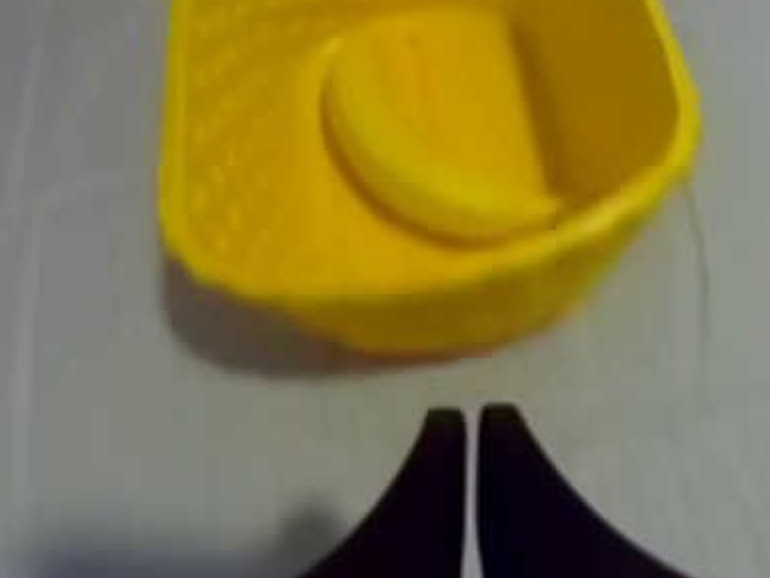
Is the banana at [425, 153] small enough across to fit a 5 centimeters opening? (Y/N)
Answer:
N
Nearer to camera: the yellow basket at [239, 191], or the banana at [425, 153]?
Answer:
It looks like the yellow basket is nearer.
